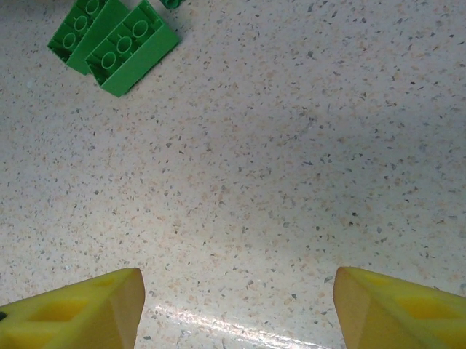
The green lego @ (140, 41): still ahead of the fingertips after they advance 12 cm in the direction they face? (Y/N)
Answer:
Y
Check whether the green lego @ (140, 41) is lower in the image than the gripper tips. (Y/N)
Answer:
N.
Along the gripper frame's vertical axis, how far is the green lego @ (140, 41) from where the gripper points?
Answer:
In the gripper frame, the vertical correction needed to align with the green lego @ (140, 41) is 7.0 cm up.
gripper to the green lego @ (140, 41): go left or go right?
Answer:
To reach the green lego @ (140, 41), the hand has to go left.
